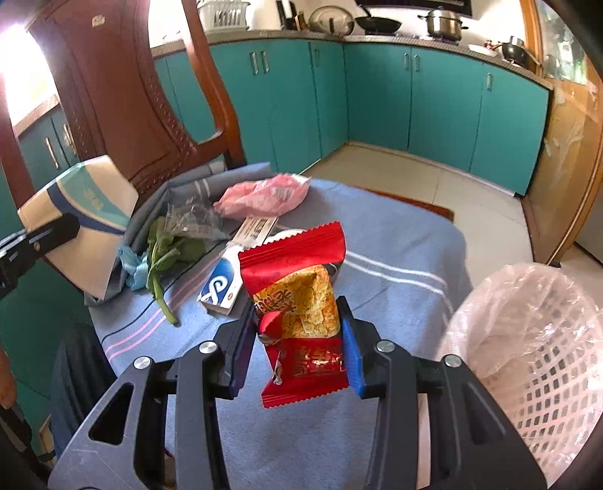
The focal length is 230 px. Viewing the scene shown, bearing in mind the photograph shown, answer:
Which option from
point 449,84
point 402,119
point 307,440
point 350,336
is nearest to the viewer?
point 350,336

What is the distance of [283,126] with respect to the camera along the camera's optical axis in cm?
94.2

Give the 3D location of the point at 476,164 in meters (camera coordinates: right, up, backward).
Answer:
(1.052, 0.474, -1.012)

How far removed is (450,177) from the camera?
1.12 metres

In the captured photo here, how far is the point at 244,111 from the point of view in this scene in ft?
2.45

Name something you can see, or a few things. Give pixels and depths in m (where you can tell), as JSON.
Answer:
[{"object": "red snack wrapper", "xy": [297, 309], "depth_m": 0.102}, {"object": "lined basket", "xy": [534, 361]}]

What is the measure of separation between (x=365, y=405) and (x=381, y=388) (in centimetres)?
10.3

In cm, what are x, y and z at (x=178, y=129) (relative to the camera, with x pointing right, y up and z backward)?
(-19.6, 18.7, -30.7)

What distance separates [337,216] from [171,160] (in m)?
0.27

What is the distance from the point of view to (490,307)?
0.434ft

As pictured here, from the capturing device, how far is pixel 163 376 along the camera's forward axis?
62mm

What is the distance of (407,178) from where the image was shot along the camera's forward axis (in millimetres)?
1142

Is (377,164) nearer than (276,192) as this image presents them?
No

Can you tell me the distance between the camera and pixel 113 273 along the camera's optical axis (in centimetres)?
23.6

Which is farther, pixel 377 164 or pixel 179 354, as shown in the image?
pixel 377 164

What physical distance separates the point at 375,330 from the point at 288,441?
0.387 feet

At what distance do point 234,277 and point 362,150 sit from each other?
144.2 centimetres

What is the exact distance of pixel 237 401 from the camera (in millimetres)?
149
